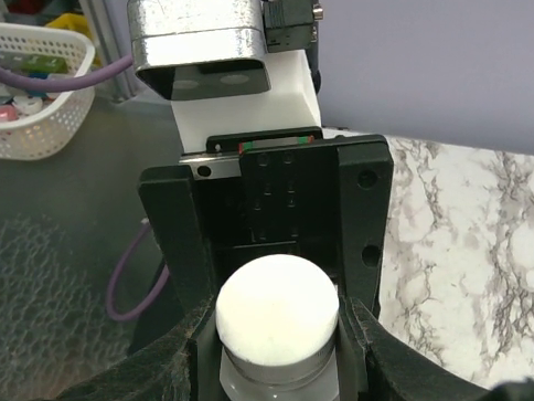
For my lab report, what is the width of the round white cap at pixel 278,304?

3.6cm

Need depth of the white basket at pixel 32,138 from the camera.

60.0cm

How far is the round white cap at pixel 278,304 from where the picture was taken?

13.4cm

